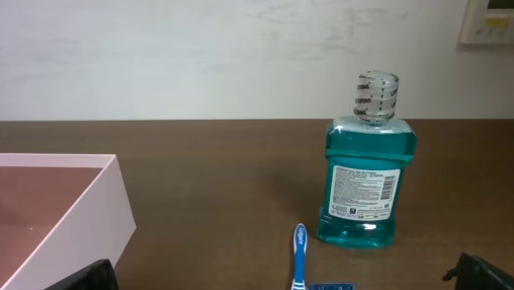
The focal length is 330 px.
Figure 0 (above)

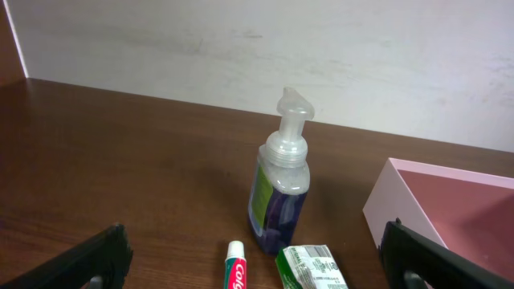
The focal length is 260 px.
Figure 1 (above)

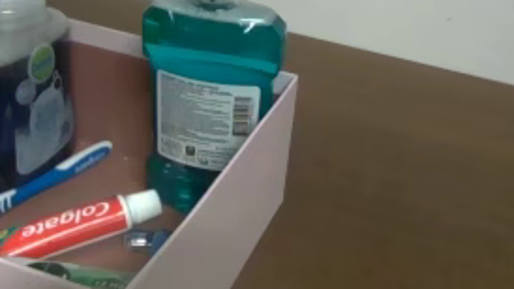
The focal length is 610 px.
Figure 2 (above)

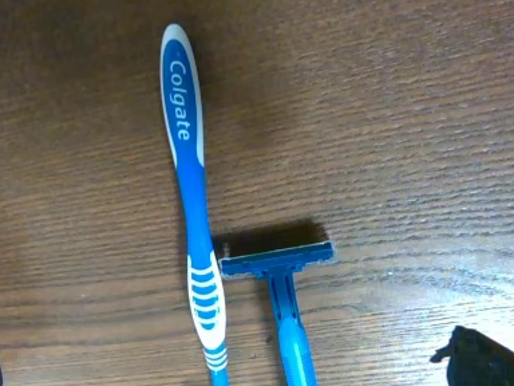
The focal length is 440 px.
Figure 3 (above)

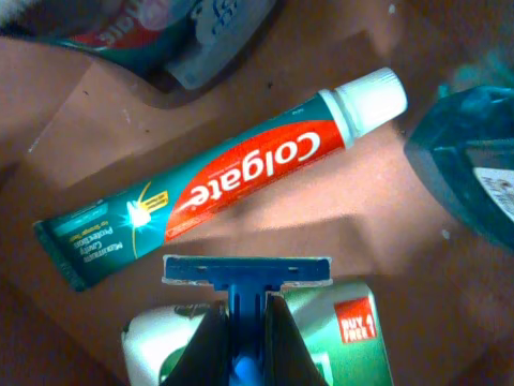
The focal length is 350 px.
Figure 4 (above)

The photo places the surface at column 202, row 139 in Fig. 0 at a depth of 21.9 inches.
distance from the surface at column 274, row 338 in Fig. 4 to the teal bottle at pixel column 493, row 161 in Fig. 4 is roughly 2.5 inches
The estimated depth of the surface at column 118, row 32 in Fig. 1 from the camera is 21.9 inches.
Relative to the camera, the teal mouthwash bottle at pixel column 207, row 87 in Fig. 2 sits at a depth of 13.0 inches.
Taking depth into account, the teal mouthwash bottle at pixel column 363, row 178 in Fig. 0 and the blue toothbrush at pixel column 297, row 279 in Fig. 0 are 4.1 inches apart.
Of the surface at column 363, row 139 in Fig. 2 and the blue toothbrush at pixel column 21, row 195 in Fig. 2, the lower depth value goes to the blue toothbrush at pixel column 21, row 195 in Fig. 2.
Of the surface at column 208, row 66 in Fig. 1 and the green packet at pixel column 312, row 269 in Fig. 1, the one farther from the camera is the surface at column 208, row 66 in Fig. 1.
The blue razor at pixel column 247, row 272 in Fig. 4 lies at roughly 3.4 inches from the camera.
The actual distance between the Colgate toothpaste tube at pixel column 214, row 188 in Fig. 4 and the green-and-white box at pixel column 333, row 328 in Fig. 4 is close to 2.3 inches.
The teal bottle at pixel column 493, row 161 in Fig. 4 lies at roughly 3.2 inches from the camera.
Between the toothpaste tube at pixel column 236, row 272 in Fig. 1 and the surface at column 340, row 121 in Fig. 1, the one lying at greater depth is the surface at column 340, row 121 in Fig. 1.
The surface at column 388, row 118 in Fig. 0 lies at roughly 10.4 inches from the camera.
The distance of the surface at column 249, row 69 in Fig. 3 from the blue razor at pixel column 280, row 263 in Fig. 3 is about 2.7 inches.
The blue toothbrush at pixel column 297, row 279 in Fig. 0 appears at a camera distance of 11.0 inches.
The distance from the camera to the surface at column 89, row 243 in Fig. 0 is 10.9 inches.
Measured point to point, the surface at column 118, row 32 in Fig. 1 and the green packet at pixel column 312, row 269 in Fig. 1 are 23.3 inches apart.
